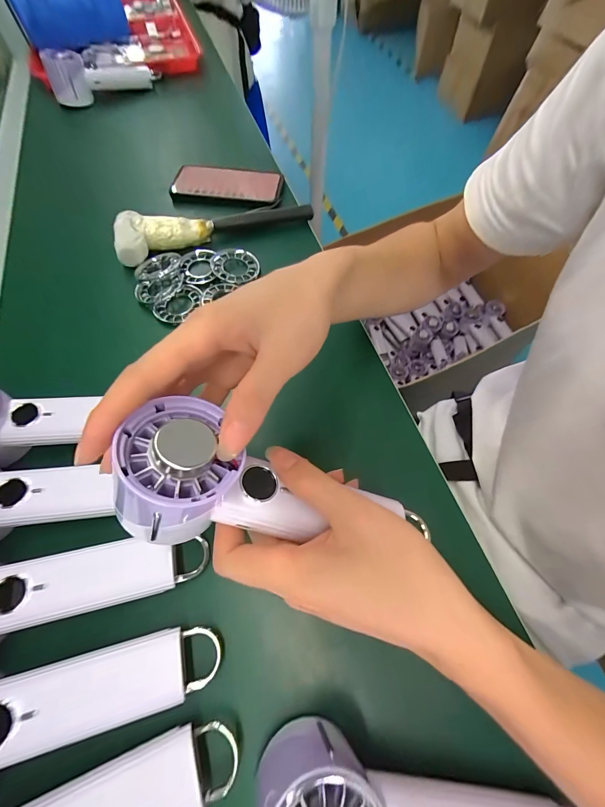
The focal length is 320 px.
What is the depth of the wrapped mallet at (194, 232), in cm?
40.7
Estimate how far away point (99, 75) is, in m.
0.540
